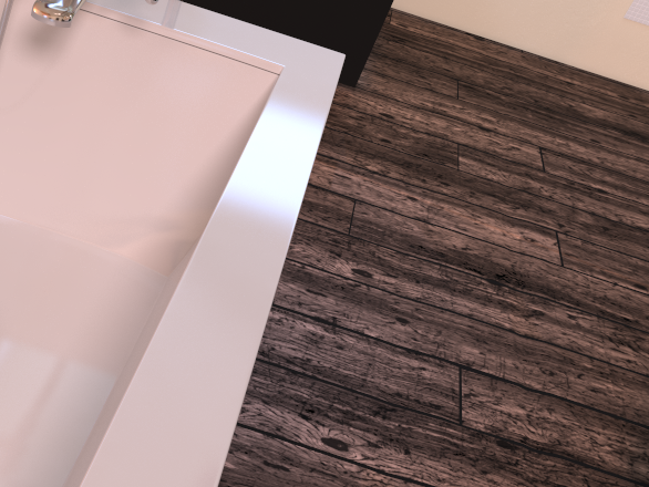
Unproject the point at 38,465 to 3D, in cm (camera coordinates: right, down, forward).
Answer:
(-35, 28, 119)

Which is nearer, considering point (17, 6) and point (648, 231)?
point (17, 6)

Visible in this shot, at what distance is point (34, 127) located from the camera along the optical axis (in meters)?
1.56

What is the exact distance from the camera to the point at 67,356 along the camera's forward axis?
136cm

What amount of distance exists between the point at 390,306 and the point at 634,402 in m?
0.59

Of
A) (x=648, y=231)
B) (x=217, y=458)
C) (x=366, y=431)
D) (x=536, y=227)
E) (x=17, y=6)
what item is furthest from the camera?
(x=648, y=231)

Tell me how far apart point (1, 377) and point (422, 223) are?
1.62 m

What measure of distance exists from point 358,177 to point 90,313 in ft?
4.88

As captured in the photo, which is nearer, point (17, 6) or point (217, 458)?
point (217, 458)

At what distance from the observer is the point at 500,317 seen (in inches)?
96.1

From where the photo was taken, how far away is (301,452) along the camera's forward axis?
1.81 m

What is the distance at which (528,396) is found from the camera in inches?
86.6

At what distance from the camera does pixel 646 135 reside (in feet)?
13.0

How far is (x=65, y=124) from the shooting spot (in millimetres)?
1559

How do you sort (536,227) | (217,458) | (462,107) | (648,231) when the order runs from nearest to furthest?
1. (217,458)
2. (536,227)
3. (648,231)
4. (462,107)

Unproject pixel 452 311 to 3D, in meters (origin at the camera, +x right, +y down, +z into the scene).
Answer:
(0.30, 0.16, 2.39)

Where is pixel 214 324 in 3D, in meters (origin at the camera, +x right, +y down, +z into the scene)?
(-0.10, 0.08, 0.91)

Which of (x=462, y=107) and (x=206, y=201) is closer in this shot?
(x=206, y=201)

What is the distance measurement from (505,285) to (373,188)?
0.48 m

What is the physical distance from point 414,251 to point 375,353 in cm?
50

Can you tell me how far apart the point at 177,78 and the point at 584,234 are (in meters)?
1.79

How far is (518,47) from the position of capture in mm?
4446

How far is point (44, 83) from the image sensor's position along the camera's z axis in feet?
5.05
